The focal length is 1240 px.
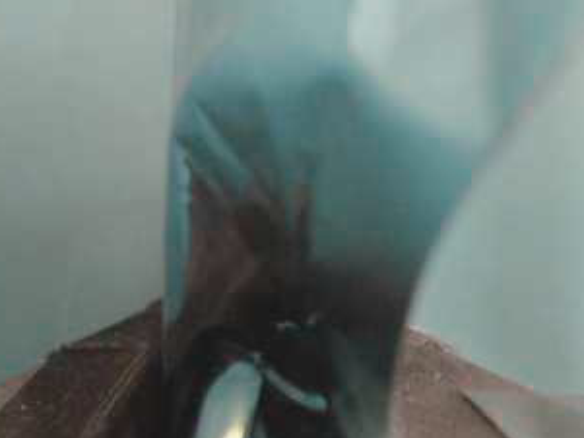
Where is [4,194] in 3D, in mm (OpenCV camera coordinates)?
(-41, -3, 178)

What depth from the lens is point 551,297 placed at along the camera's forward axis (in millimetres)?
176

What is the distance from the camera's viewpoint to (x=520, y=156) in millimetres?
191

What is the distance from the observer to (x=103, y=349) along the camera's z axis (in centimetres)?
12.5

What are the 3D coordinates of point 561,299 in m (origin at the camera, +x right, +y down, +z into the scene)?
(0.039, 0.012, 0.176)

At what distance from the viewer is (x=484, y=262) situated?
17.9 centimetres

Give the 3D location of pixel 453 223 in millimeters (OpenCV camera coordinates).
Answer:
(24, 1, 183)

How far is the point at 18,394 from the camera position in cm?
11.2

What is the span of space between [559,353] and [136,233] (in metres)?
0.062

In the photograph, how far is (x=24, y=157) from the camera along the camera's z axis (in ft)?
0.597

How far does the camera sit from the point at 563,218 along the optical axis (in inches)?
7.23

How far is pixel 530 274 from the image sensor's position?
0.178 metres

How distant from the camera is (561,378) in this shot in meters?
0.169
